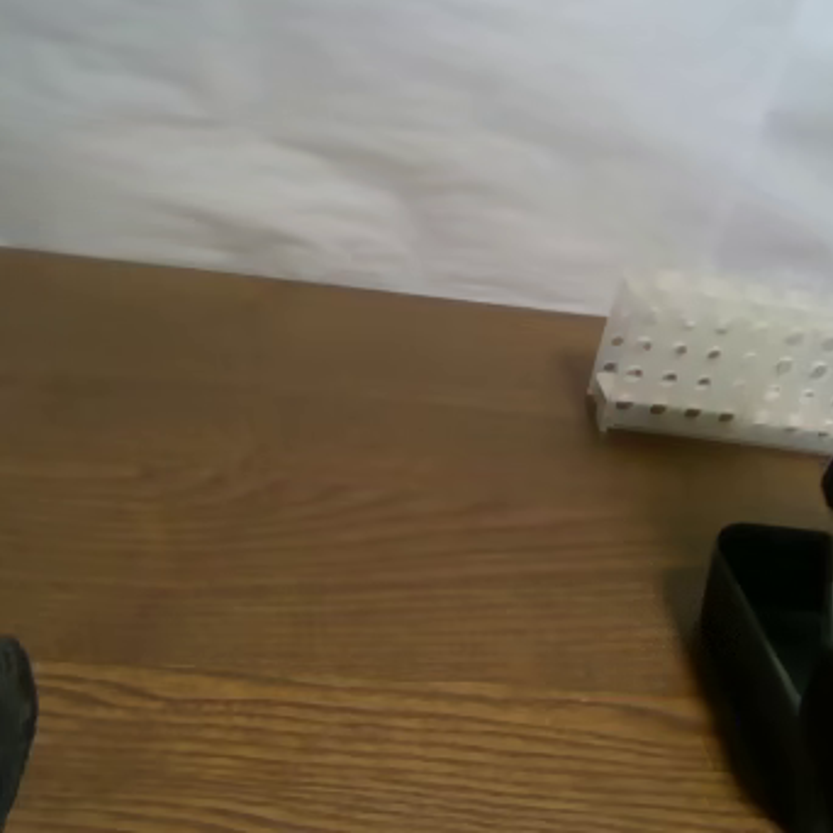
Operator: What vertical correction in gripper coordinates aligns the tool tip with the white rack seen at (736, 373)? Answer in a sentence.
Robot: Move the gripper 12.8 cm down.
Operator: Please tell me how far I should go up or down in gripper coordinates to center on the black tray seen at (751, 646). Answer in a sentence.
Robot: Move 14.9 cm down.
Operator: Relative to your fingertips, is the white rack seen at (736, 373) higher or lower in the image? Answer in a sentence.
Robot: The white rack seen at (736, 373) is higher in the image.
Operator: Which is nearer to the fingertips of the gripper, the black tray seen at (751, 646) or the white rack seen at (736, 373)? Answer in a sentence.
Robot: The black tray is closer.
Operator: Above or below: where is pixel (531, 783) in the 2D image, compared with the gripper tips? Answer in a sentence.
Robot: In the 2D image, pixel (531, 783) is below the gripper tips.
